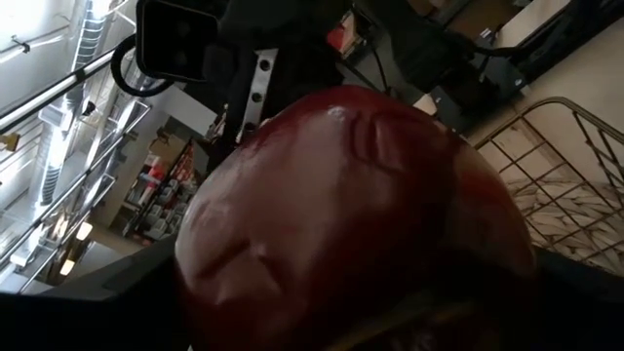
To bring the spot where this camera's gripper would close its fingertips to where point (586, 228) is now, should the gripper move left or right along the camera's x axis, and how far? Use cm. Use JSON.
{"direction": "right", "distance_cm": 24.0}

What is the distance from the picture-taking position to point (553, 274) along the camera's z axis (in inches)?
2.66

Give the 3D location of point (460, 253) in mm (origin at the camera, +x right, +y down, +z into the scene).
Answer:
(28, 15, 61)

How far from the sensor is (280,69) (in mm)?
191

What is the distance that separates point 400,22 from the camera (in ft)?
1.465

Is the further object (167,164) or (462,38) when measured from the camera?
(167,164)

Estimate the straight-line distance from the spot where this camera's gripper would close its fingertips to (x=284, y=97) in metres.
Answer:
0.117

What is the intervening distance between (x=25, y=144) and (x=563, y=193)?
5.232m

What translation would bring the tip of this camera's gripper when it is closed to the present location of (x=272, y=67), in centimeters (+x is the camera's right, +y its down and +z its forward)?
(-3.5, -8.6, 8.2)

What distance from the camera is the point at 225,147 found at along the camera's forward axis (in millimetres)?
202

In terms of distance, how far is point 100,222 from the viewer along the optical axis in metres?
4.495

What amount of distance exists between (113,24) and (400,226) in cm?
484.9

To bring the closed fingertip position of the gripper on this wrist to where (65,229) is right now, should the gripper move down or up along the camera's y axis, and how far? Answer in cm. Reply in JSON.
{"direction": "down", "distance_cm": 72.7}

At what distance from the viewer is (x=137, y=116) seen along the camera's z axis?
462.8 centimetres

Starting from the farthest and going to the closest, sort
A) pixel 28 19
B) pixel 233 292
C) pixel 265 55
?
pixel 28 19, pixel 265 55, pixel 233 292

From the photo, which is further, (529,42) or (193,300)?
(529,42)

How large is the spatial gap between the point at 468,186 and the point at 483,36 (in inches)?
24.67

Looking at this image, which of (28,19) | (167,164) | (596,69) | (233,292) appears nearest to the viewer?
(233,292)

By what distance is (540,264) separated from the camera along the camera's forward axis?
0.069m

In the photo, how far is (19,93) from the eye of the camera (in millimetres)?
3266

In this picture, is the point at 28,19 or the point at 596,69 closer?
the point at 596,69

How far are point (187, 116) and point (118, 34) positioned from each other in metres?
1.298

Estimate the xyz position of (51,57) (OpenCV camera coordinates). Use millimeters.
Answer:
(-2925, -1351, 3474)

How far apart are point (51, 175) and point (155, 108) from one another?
1629 millimetres

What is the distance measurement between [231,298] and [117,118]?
545.2 cm

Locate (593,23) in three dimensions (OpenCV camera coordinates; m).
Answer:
(0.352, -0.195, 0.395)

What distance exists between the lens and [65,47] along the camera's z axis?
3.609 m
